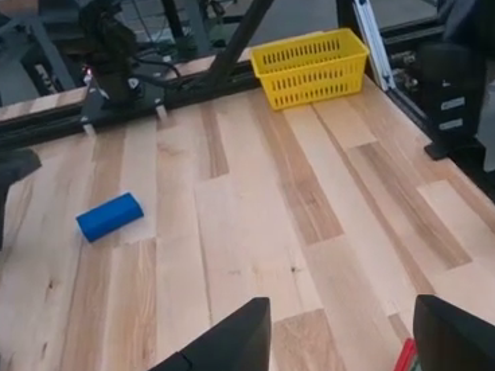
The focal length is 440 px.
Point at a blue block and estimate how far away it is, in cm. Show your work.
Position in the image: (119, 213)
Edge pixels: (81, 230), (136, 203)
Size in pixels = sqrt((136 - 81)^2 + (230 - 203)^2) = 61 px
Real size: about 6.1 cm
Distance from the camera = focal length * real size / size in pixels = 440 * 6.1 / 61 = 44.0 cm
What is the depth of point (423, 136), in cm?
51.4
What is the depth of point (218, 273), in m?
0.393
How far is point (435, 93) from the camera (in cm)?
76.1
